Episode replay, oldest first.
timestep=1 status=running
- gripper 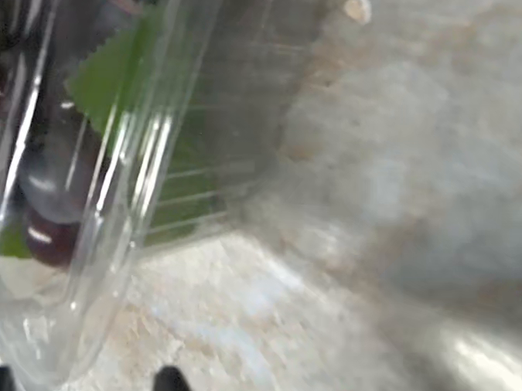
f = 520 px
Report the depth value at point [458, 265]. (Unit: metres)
about 0.13 m
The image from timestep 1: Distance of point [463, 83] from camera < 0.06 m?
no
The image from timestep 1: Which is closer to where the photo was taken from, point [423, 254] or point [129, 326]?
point [423, 254]
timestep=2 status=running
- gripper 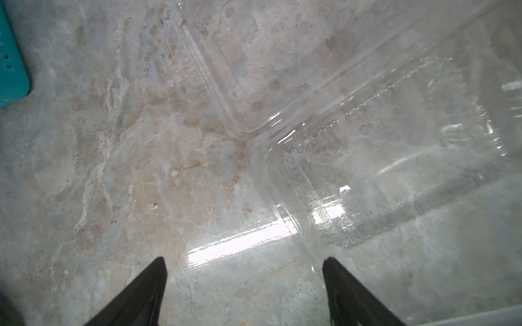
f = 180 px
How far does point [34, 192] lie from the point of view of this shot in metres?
about 0.25 m
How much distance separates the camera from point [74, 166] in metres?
about 0.23 m
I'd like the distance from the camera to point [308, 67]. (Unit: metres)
about 0.18 m
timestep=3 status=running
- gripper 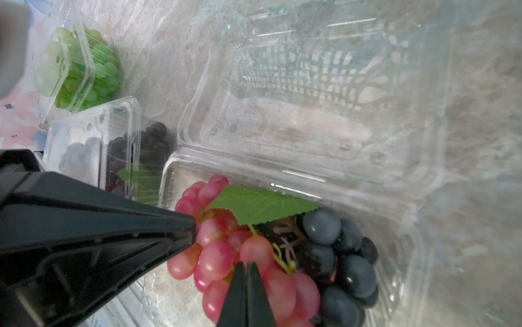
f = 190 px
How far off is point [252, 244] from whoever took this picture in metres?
about 0.10 m
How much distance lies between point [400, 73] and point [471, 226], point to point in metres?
about 0.11 m
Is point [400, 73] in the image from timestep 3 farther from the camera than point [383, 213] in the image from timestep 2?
no
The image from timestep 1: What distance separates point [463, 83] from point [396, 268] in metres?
about 0.04 m
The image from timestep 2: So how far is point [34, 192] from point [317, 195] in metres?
about 0.37 m
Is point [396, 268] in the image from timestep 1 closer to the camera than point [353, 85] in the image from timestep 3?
yes
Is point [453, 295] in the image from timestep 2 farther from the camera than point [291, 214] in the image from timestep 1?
yes
